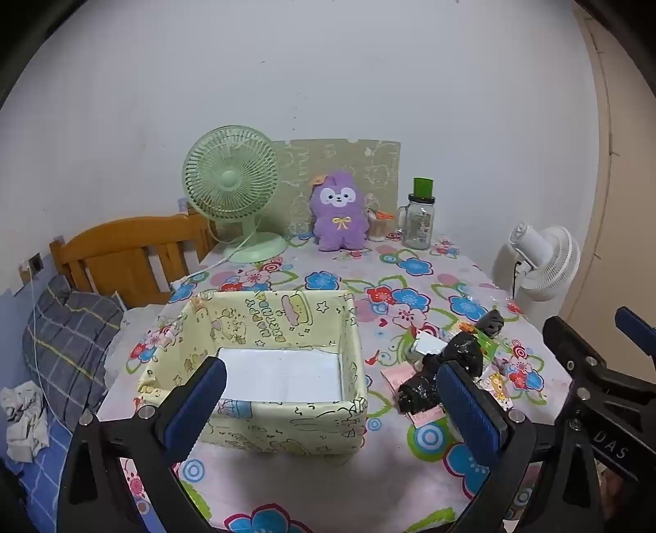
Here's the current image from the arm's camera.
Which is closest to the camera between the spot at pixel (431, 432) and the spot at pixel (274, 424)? spot at pixel (274, 424)
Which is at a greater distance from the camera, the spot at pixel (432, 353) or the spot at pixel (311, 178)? spot at pixel (311, 178)
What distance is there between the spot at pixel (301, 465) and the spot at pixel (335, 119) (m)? 0.739
